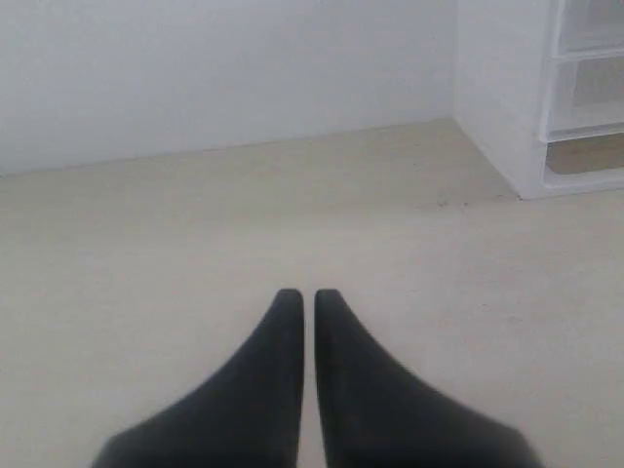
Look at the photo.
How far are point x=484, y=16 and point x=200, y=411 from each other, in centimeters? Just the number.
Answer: 49.1
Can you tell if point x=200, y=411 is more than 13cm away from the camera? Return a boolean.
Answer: False
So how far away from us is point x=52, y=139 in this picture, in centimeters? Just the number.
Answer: 60.1
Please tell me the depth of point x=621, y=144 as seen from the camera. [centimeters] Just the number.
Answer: 45.9
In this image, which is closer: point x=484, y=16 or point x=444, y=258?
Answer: point x=444, y=258
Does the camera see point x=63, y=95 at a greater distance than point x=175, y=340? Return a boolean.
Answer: True
